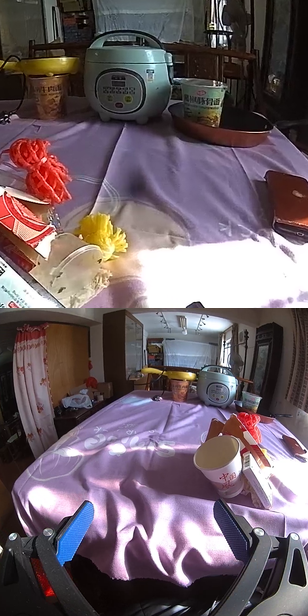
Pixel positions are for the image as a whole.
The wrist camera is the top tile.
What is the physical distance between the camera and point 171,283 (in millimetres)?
268

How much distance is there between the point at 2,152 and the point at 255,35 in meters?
2.337

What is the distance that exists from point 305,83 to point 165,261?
1719 millimetres

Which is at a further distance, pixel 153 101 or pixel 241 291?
pixel 153 101

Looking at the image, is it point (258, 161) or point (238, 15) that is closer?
point (258, 161)

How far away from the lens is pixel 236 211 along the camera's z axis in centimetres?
40.2

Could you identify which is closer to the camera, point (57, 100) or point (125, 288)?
point (125, 288)

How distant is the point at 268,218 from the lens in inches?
15.40

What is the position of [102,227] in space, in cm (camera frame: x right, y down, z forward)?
(-4.7, 6.8, 27.8)

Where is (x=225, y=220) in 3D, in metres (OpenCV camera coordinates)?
(0.093, 0.078, 0.381)

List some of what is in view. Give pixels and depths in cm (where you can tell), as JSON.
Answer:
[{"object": "brown wallet", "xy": [296, 204], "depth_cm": 39.7}, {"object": "clear plastic lid", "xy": [71, 267]}, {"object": "yellow tuft", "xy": [104, 231], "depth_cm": 27.6}, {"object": "red net", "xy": [38, 168]}]

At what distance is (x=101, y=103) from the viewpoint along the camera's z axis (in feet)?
2.308

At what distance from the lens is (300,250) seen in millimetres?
332

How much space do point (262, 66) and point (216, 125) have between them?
179.3cm

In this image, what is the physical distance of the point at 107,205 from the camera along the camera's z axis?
0.387m

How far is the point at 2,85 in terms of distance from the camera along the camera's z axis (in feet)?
7.596

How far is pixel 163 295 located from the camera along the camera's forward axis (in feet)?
0.828

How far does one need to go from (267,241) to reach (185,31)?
516.1 centimetres
